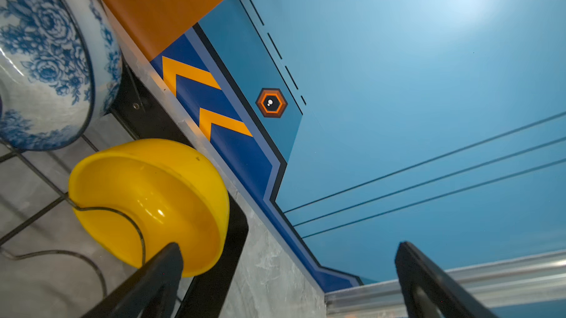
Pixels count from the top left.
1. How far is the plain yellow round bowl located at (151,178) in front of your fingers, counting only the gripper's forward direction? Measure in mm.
Estimated 76 millimetres.
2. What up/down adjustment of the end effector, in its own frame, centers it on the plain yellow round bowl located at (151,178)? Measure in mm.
It's 21 millimetres down in the gripper's frame.
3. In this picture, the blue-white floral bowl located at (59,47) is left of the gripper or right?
Left, no doubt.
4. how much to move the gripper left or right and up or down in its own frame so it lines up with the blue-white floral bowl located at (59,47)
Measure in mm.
The gripper should go 168 millimetres left and 71 millimetres up.
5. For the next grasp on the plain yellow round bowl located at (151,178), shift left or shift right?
I'm going with left.
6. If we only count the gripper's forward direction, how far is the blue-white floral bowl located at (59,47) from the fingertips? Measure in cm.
About 10.3 centimetres along the axis.
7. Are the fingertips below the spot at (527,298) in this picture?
No.
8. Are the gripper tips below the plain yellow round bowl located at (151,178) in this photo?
Yes.
